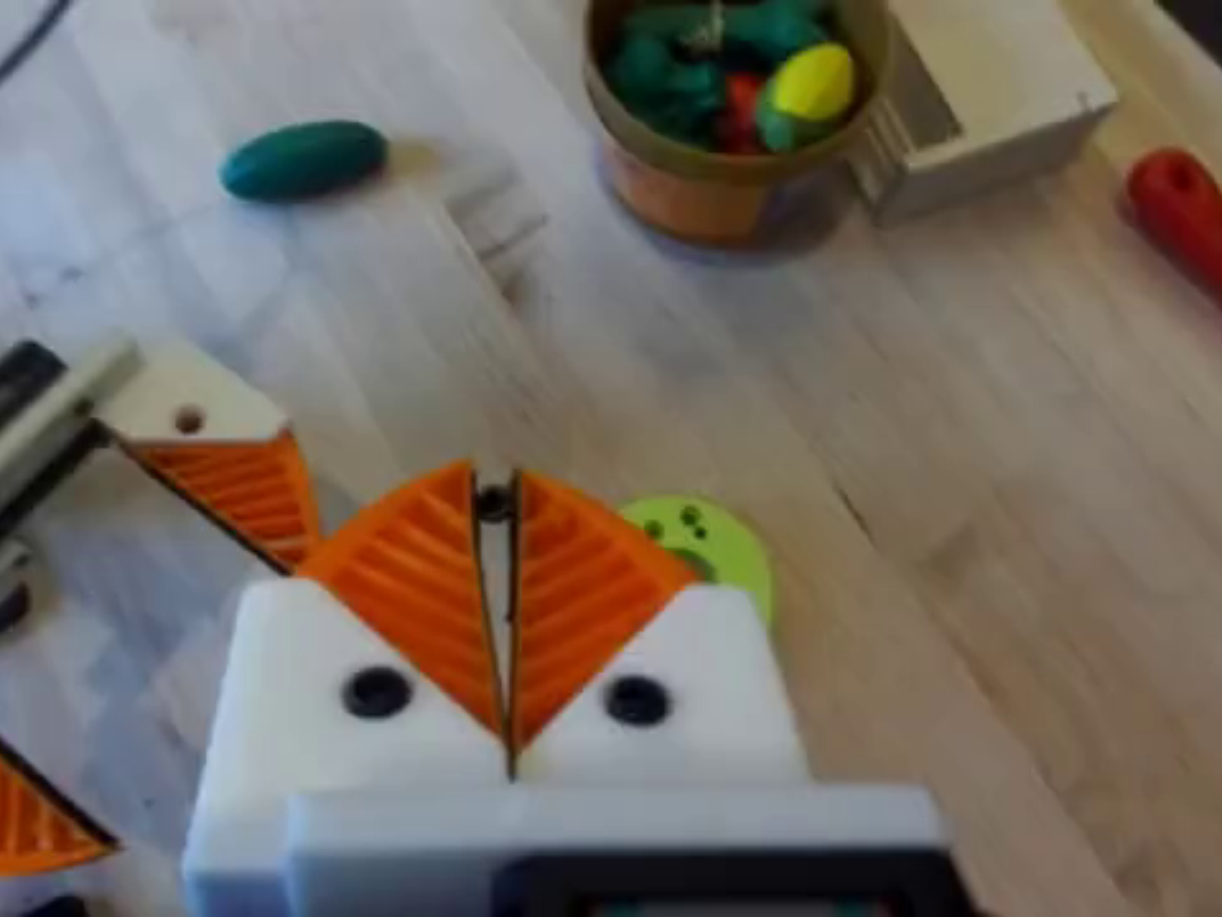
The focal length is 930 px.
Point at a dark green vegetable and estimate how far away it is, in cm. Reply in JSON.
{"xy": [304, 161], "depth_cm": 49.9}
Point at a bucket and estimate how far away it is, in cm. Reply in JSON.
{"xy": [737, 115], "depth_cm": 44.6}
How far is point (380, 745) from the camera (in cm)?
12.7
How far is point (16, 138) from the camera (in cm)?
54.3
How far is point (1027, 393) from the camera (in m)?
0.469
